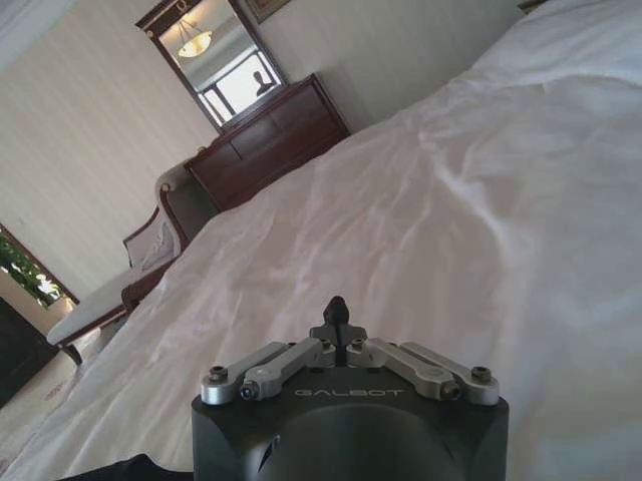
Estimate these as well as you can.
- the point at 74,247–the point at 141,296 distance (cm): 265
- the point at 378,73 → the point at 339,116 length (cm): 61
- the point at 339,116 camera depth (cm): 267
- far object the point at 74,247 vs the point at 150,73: point at 74,247
